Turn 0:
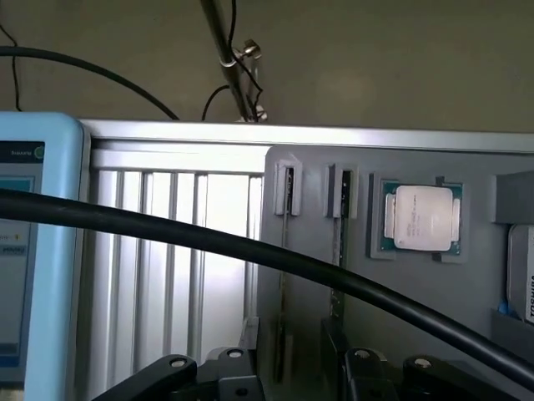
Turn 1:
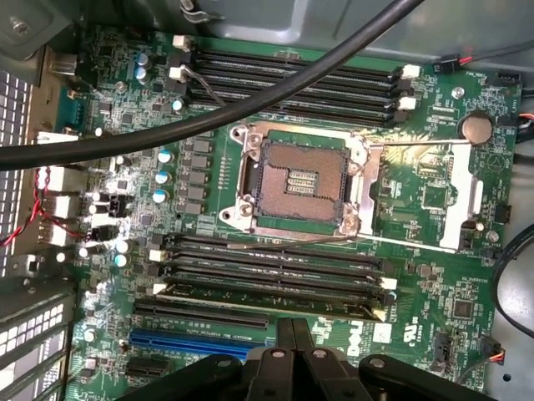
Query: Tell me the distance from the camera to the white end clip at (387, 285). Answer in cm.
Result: 20.6 cm from the camera.
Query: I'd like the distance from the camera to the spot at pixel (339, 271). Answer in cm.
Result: 21.9 cm or so.
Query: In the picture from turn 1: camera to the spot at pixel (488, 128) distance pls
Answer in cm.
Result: I'd say 22.0 cm.
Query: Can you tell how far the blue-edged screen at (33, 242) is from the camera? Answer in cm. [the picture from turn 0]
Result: 20.5 cm or so.
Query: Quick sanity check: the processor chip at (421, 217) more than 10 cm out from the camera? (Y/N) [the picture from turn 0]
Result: Y.
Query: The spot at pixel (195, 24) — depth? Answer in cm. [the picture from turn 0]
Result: Somewhere near 114.5 cm.
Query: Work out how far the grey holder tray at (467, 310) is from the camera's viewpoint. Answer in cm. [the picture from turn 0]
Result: Around 22.5 cm.
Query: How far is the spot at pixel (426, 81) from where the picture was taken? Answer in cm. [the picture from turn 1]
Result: Somewhere near 22.4 cm.
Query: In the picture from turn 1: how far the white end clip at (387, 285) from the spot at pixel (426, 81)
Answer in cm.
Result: Looks like 14.1 cm.
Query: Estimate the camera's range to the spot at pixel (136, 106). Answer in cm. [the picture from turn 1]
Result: The spot at pixel (136, 106) sits about 22.4 cm away.
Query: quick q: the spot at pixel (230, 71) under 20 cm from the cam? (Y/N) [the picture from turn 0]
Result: N.
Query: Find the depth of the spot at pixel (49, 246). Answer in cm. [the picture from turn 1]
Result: About 21.3 cm from the camera.
